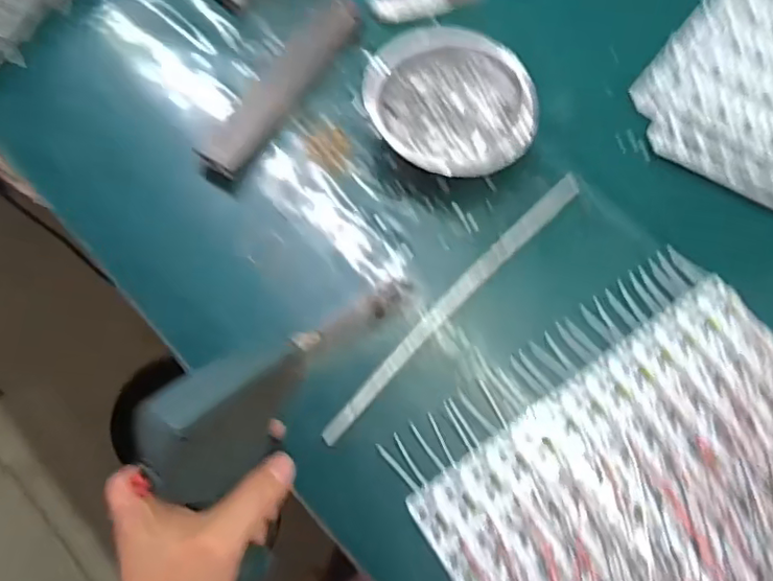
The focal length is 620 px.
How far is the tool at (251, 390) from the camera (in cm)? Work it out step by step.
Edges: (138, 487), (408, 283)
Physical size across the line of sight ≈ 18.4 cm
Size in the image = sqrt((408 - 138)^2 + (487 - 283)^2) = 338 px
Depth = focal length * physical size / size in the image = 620 * 18.4 / 338 = 33.8 cm
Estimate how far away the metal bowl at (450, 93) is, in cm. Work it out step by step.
Edges: (362, 100), (537, 100)
Physical size across the line of sight ≈ 14.3 cm
Size in the image = 537 - 362 = 175 px
Depth = focal length * physical size / size in the image = 620 * 14.3 / 175 = 50.7 cm
